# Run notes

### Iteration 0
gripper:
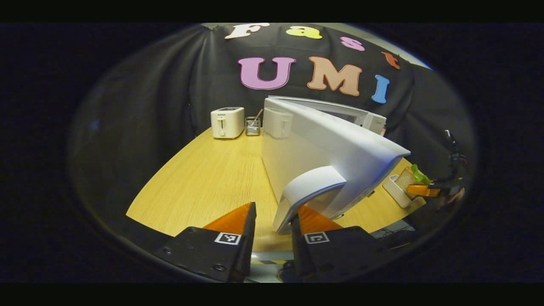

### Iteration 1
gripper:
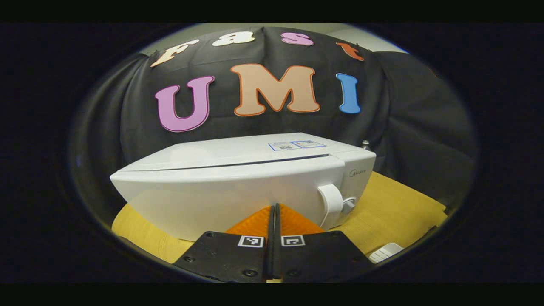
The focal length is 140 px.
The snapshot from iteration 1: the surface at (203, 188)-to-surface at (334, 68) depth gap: 35 cm
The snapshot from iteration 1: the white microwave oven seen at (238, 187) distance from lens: 12 cm
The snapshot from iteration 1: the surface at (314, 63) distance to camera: 45 cm
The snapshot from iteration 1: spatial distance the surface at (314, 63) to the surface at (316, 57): 4 cm
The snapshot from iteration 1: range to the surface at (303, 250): 6 cm
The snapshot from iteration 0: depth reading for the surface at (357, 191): 8 cm
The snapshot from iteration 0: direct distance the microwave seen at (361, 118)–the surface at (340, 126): 36 cm
